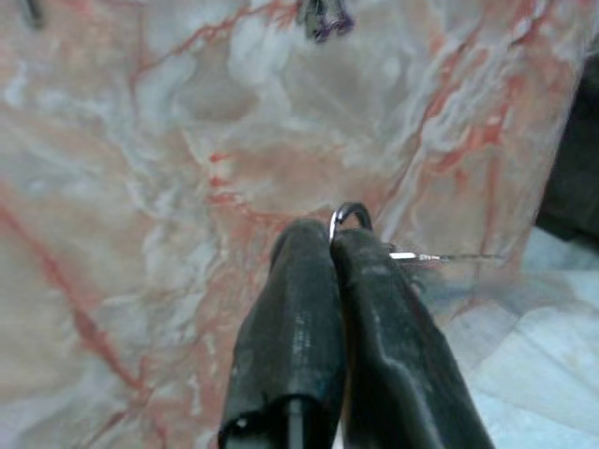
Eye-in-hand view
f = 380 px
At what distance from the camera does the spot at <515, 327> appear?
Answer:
Approx. 85.7 centimetres.
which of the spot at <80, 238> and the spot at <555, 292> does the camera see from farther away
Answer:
The spot at <555, 292>.
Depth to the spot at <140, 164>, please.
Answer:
Approx. 29.7 centimetres.
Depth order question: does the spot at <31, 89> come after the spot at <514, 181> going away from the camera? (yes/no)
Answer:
No.
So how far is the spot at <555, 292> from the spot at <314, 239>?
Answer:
Approx. 100.3 centimetres.
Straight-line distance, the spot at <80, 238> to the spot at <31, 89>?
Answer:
Approx. 11.4 centimetres.
